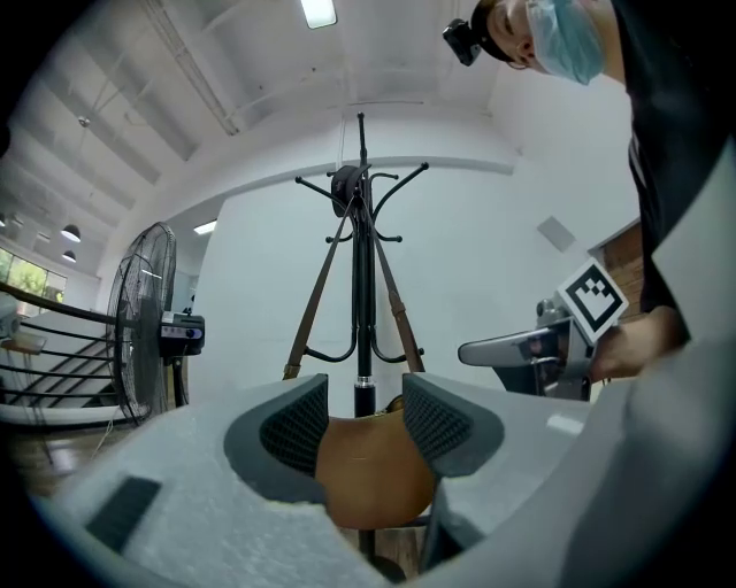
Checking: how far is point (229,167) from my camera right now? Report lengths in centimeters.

125.2 centimeters

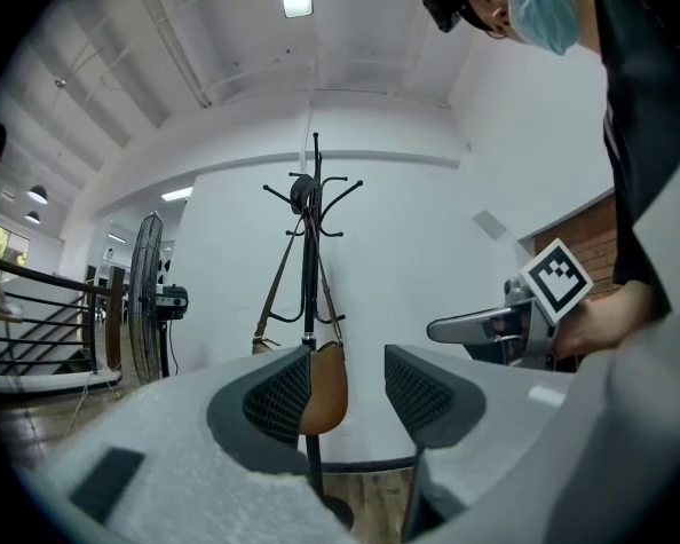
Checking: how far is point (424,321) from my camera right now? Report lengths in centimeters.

90.6 centimeters

